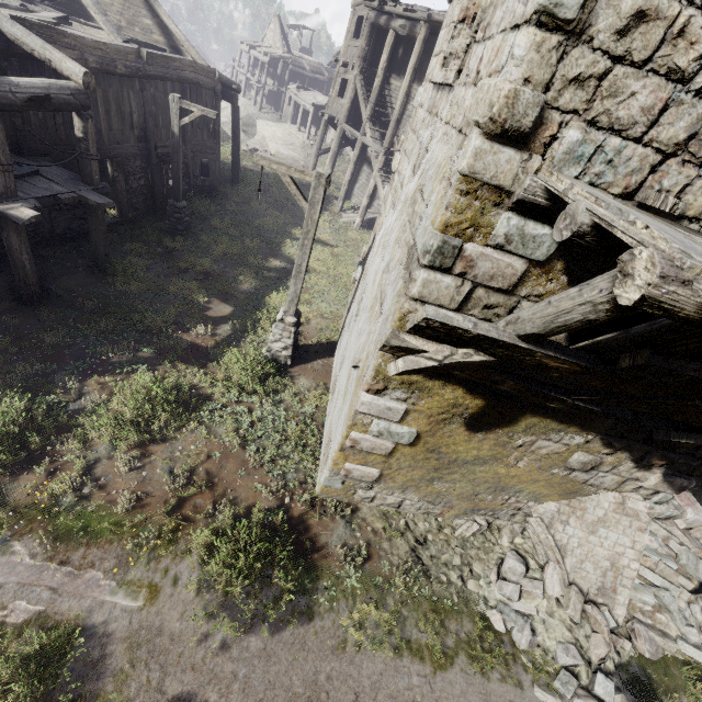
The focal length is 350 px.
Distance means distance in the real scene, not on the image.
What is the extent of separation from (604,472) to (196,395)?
328 inches

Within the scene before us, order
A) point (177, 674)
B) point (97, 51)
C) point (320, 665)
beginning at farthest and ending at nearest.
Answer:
1. point (97, 51)
2. point (320, 665)
3. point (177, 674)

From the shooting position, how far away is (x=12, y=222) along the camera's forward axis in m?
7.64

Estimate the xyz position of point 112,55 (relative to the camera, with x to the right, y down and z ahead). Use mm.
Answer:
(-7721, -9567, 11359)

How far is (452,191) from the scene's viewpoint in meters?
3.46

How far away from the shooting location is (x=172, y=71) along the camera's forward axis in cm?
1377

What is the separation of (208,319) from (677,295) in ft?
36.5

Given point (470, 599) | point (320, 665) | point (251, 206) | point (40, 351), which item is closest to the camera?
point (320, 665)

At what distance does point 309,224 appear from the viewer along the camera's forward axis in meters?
7.62

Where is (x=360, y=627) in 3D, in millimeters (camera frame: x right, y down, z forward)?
(144, 4281, 5426)

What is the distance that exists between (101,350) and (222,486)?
5089 mm

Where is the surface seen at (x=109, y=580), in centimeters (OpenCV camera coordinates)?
(-355, 337, 515)

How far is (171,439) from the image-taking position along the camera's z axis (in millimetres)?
7383

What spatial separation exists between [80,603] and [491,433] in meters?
6.39

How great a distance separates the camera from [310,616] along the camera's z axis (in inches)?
213

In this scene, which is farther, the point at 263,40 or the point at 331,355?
the point at 263,40

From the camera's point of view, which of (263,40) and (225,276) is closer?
(225,276)

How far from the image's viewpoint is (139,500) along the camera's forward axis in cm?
622

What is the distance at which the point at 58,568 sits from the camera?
510 cm

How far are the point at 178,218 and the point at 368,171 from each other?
13.6 metres

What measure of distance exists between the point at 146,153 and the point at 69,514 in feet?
45.1

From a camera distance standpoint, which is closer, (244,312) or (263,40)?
(244,312)

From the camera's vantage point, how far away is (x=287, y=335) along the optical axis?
369 inches
